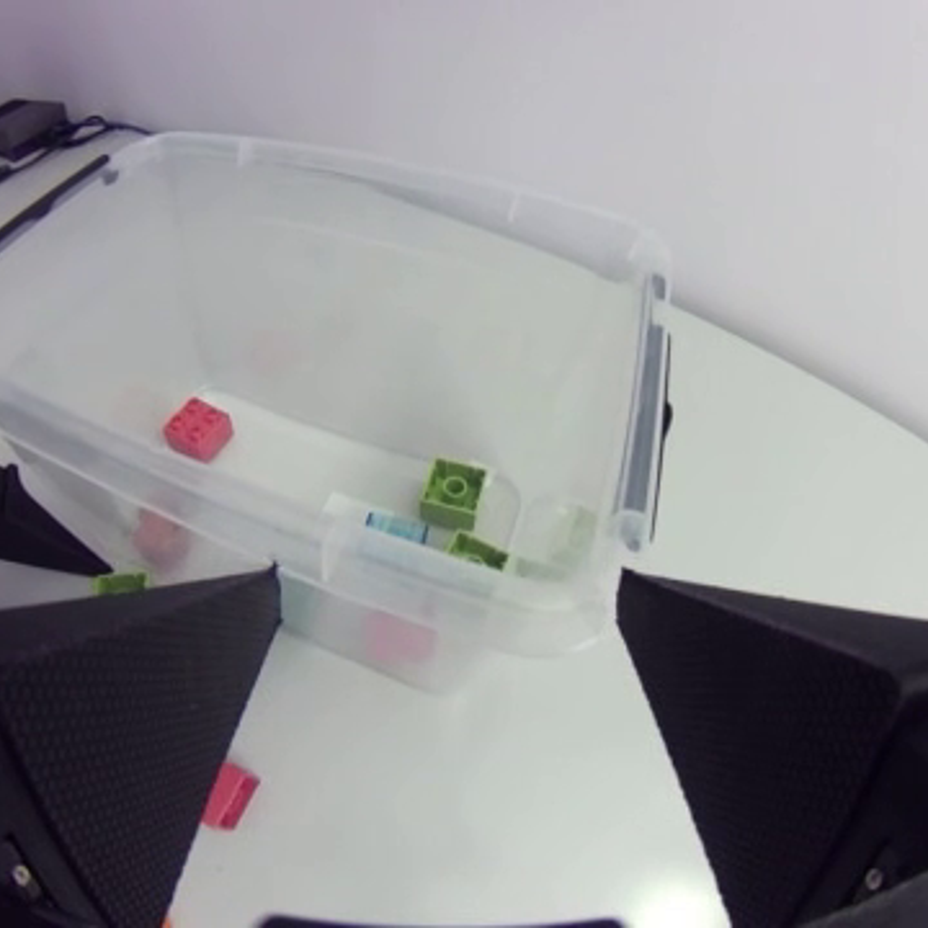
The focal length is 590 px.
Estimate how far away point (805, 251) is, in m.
0.41
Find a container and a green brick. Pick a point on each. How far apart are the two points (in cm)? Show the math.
Container: pixel (395, 308), depth ≈ 29.7 cm
Green brick: pixel (454, 485), depth ≈ 32.9 cm
Gap in the image plane ≈ 9.9 cm
Depth gap = 32.9 − 29.7 = 3.2 cm
Distance = √(gap in the image plane² + depth gap²) = √(9.9² + 3.2²) = 10.4 cm
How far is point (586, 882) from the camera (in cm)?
21.2
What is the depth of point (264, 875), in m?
0.20
